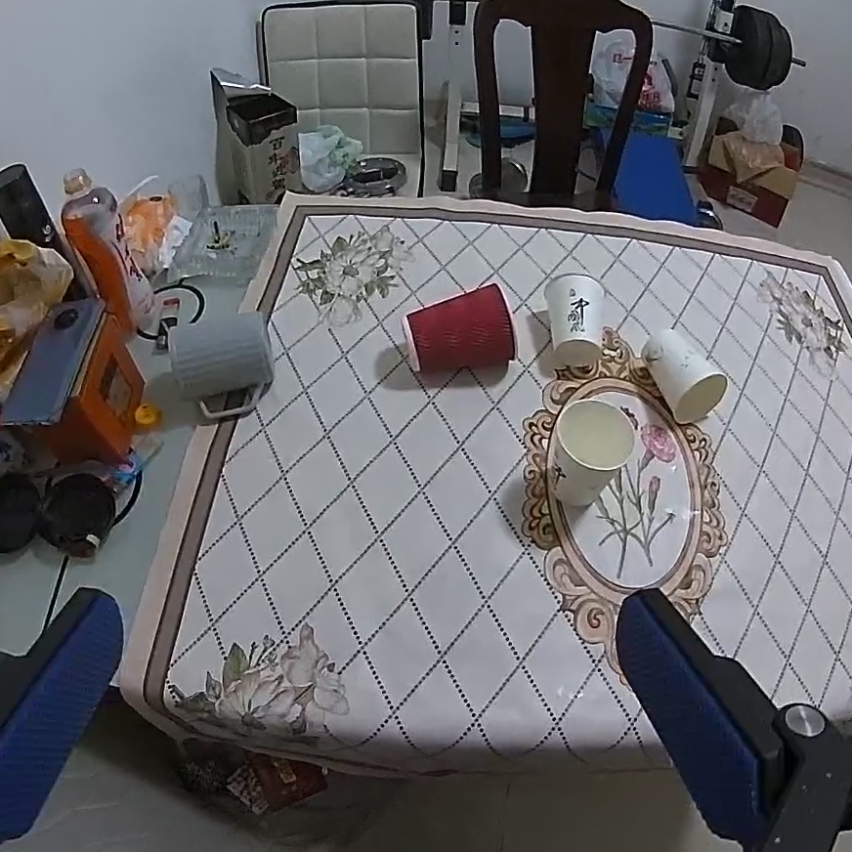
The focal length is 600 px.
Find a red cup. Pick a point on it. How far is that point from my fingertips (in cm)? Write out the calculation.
Where the fingertips would meet: pixel (363, 573), depth ≈ 13.1 cm
Red cup: pixel (460, 341), depth ≈ 60.3 cm
Forward = object depth - fingertip depth = 60.3 - 13.1 = 47.2 cm
Right of the fingertips ≈ 9.8 cm
Down from the fingertips ≈ -11.1 cm
Distance = √(forward² + right² + down²) = √(47.2² + 9.8² + (-11.1)²) = 49.5 cm
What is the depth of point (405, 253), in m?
0.772
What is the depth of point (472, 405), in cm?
62.5
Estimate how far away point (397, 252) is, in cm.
77.3
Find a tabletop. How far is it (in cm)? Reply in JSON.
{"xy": [362, 536], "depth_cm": 54.8}
